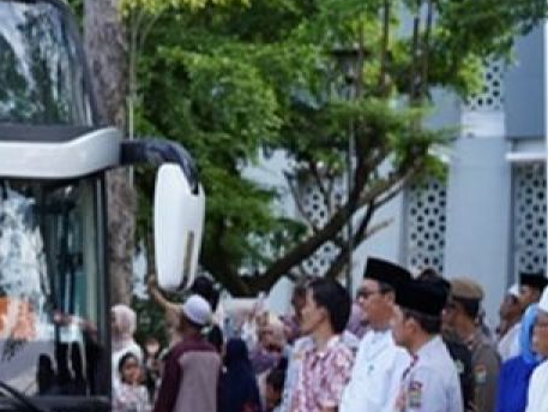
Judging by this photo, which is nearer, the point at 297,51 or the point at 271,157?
the point at 297,51

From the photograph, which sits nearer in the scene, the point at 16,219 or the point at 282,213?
the point at 16,219

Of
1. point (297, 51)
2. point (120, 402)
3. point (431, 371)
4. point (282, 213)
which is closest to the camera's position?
point (431, 371)

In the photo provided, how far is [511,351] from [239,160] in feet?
32.4

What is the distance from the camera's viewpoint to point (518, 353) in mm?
10027

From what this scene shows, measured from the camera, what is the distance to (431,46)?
2144 cm

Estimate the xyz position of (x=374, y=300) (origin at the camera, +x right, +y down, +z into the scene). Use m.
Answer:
(0.49, 0.46, 8.39)

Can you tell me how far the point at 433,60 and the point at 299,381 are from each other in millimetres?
13331

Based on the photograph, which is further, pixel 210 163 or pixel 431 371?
pixel 210 163

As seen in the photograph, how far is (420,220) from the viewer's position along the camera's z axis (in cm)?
2666

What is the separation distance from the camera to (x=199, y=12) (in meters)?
19.9

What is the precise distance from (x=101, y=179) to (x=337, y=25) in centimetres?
999

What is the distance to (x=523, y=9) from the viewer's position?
13.8 metres

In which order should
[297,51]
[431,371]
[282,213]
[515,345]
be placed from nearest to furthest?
1. [431,371]
2. [515,345]
3. [297,51]
4. [282,213]

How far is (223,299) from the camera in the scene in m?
19.6

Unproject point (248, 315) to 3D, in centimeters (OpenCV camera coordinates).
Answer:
(-24, 105, 1665)

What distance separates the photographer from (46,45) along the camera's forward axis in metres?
9.21

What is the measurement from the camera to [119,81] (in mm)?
14998

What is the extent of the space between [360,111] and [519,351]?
1137 cm

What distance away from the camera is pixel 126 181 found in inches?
607

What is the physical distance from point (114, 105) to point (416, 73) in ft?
25.1

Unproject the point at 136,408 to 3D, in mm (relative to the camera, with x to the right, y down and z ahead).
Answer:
(-1085, 1595, 13571)

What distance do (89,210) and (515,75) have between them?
687 inches
